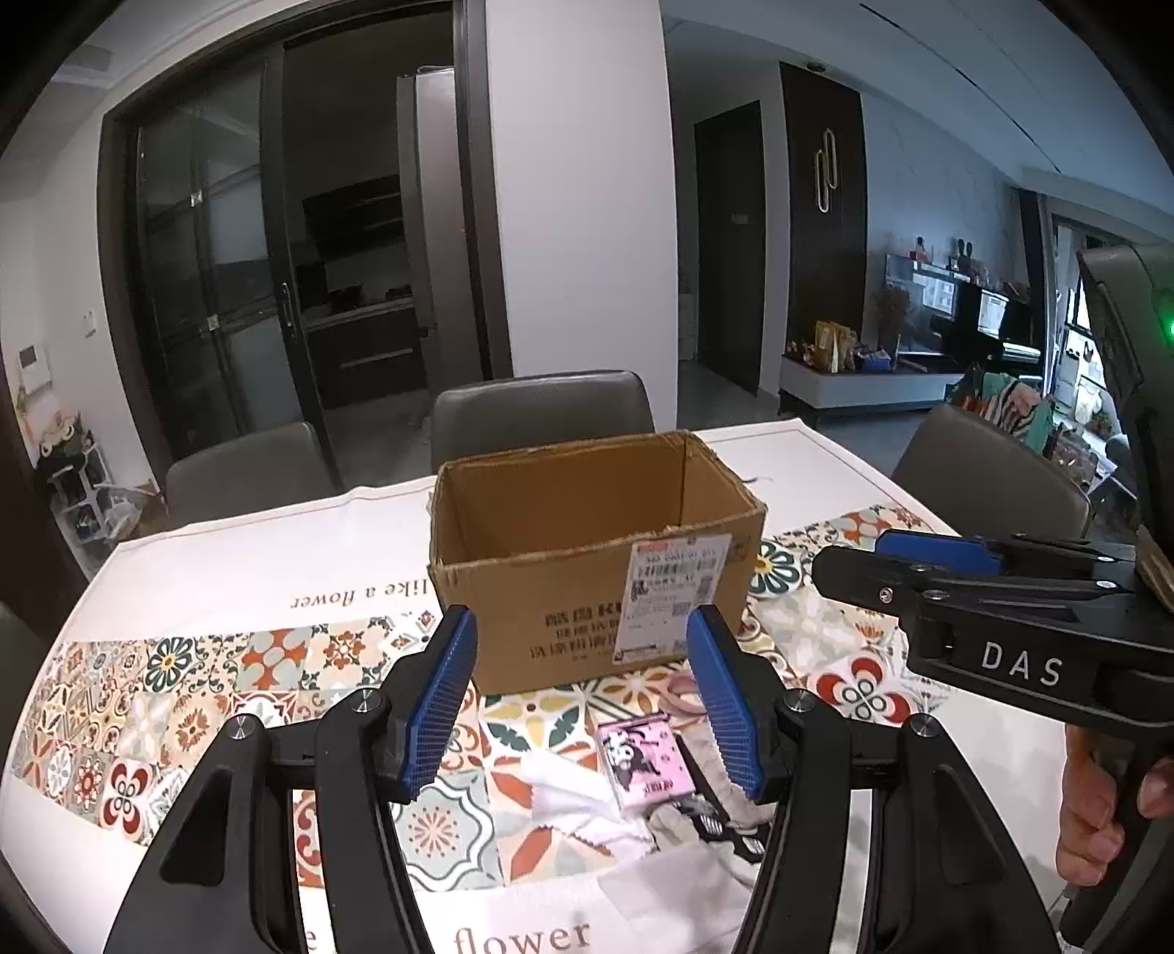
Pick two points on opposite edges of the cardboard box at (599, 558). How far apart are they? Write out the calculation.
True span ≈ 20.0 cm
Edge pixels: (581, 442), (618, 671)
Span in pixels = √((618 − 581)² + (671 − 442)²) = 232 px
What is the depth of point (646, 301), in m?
1.40
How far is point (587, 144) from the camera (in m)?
1.07
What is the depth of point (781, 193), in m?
1.99
